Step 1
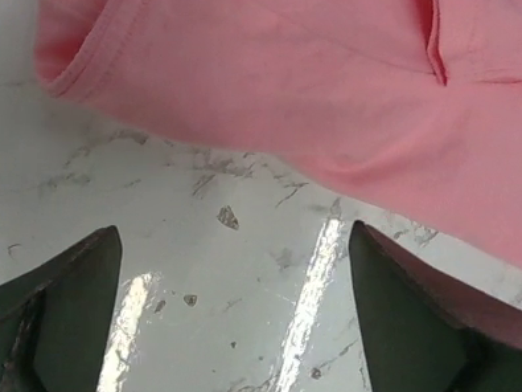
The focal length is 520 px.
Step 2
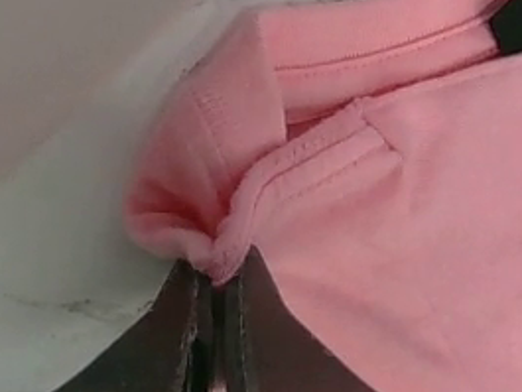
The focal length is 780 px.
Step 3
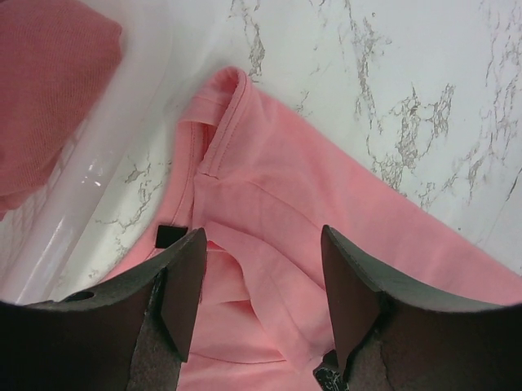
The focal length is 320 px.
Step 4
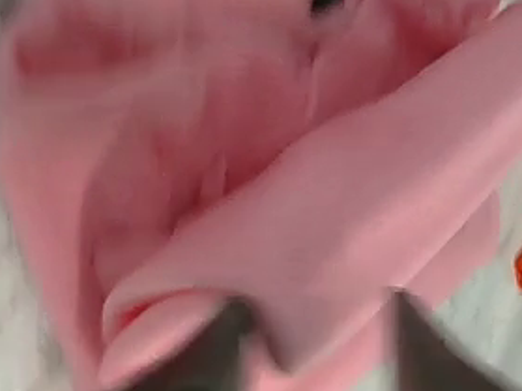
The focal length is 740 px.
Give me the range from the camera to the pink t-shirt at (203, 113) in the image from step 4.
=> 0.210 meters
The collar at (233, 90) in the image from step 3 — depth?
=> 0.218 meters
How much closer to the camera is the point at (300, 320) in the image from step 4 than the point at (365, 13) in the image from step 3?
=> 0.098 meters
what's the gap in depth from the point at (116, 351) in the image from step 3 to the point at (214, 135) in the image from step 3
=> 0.147 meters
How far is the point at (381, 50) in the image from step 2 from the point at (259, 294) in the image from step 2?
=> 0.065 meters
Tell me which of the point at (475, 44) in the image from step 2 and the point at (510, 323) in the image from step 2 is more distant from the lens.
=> the point at (510, 323) in the image from step 2
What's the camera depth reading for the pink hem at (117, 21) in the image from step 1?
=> 0.166 meters
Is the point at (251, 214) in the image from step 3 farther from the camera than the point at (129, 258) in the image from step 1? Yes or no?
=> yes
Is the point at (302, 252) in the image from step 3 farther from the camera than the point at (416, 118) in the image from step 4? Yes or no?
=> yes
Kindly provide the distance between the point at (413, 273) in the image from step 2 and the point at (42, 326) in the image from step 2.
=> 0.085 meters
